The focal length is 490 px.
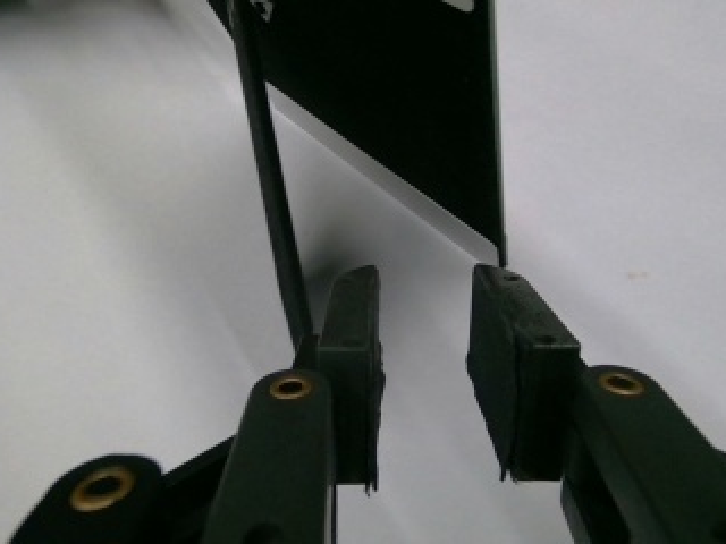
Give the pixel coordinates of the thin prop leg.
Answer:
(273, 180)

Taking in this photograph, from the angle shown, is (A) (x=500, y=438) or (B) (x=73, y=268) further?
(B) (x=73, y=268)

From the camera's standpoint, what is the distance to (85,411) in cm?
19.0

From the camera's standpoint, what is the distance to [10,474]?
0.592 feet

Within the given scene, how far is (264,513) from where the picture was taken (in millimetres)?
50

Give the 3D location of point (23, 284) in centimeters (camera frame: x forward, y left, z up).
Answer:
(22.5, 15.1, -0.6)

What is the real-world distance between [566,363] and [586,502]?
0.019 m

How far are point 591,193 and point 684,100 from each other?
0.084 m

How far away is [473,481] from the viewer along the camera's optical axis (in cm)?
16.1

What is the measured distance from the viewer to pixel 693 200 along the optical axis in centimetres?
21.1

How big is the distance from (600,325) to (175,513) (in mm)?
169

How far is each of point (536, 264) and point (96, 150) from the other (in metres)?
0.232

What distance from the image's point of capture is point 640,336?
0.182 m

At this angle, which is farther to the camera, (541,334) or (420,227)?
(420,227)

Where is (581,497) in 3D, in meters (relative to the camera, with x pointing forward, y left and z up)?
(0.067, -0.031, -0.032)

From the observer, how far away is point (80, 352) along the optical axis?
0.203 meters

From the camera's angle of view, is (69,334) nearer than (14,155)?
Yes

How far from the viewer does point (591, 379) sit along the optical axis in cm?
6.9
